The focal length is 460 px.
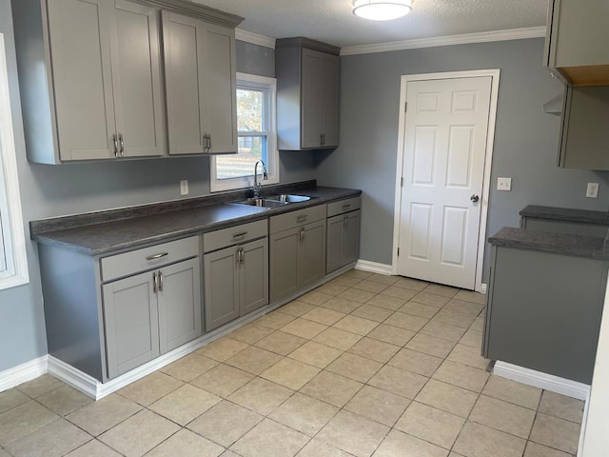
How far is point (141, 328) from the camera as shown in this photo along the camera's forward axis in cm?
279

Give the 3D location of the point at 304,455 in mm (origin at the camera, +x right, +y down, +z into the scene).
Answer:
(-2, 1085, 2195)

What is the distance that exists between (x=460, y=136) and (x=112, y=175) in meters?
3.07

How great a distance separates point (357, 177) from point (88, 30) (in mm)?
3081

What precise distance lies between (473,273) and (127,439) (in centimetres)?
340

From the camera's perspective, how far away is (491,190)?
425 cm

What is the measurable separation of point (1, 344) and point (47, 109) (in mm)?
1395

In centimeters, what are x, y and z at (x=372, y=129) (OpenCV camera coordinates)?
(72, -104, 484)

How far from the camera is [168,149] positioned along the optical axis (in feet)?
10.4

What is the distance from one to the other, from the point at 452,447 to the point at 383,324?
1491 mm

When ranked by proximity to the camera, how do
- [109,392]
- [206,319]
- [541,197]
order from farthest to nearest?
[541,197]
[206,319]
[109,392]

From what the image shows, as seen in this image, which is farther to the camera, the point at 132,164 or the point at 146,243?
the point at 132,164

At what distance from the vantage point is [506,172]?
4.16 m

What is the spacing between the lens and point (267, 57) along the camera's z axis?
14.4 feet

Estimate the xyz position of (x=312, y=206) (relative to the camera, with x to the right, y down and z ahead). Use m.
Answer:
(0.08, -0.21, 4.27)

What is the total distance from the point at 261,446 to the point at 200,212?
6.12 feet

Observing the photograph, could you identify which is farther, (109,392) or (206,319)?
(206,319)

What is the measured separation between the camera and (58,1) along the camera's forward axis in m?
2.45

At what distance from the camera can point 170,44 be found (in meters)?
3.06

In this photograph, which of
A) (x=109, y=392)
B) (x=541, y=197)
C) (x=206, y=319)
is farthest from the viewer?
(x=541, y=197)

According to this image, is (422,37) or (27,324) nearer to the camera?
(27,324)

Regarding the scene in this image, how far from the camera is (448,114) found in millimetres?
4367

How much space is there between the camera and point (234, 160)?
4.23 metres
